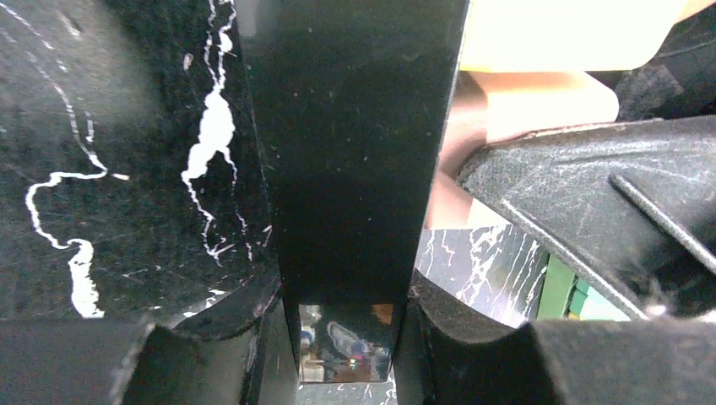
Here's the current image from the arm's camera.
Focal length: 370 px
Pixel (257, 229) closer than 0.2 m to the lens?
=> yes
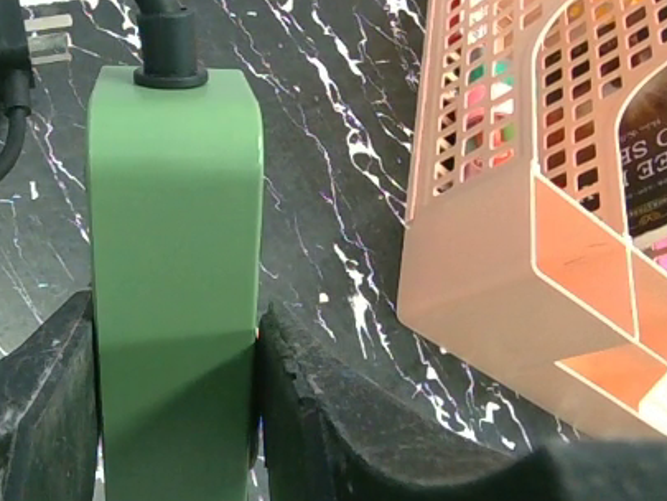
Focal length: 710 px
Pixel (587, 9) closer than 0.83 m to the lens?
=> yes
